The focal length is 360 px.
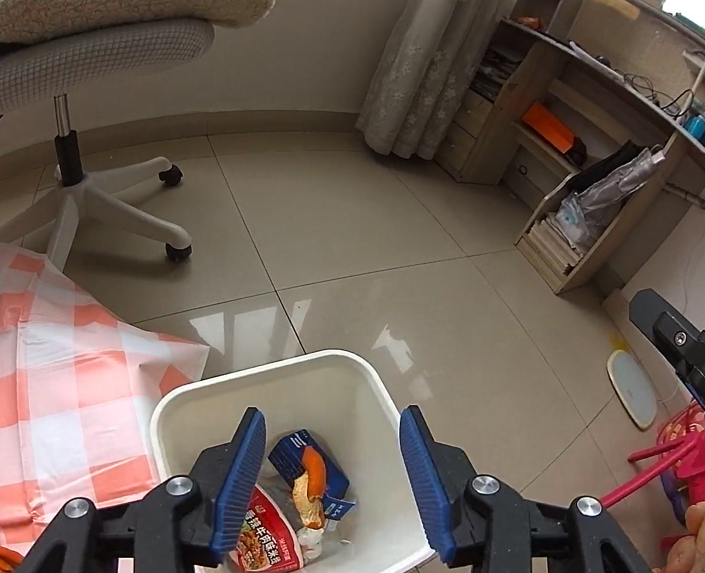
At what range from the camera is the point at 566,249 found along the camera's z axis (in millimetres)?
1021

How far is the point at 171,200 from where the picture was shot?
84.5 cm

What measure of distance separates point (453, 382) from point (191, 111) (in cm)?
115.7

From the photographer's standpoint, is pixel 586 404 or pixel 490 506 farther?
pixel 586 404

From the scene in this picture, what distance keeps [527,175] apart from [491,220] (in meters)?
0.457

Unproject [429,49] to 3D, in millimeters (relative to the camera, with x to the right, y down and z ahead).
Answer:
(253, -763, 951)

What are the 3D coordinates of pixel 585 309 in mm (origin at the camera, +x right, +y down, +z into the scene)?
(826, 57, 1083)

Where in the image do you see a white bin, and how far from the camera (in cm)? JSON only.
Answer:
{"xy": [177, 410], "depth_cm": 28.0}

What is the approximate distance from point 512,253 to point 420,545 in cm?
106.5

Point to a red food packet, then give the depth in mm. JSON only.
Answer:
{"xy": [265, 544], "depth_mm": 357}

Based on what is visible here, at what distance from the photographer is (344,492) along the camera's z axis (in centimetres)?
41.7

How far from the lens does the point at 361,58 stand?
3.875ft

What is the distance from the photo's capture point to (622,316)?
1067 millimetres

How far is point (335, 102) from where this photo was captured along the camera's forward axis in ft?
4.241

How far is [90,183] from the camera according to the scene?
1.938 feet

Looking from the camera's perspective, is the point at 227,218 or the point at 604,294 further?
the point at 604,294

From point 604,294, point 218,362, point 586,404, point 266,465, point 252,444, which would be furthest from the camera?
point 604,294

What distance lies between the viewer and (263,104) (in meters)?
1.168

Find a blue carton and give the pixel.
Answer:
(294, 451)

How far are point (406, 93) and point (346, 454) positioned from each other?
1.095 metres

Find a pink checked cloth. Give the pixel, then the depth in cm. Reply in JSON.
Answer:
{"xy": [48, 363], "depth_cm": 25.1}

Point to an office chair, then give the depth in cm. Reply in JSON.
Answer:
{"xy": [72, 176], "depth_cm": 55.1}
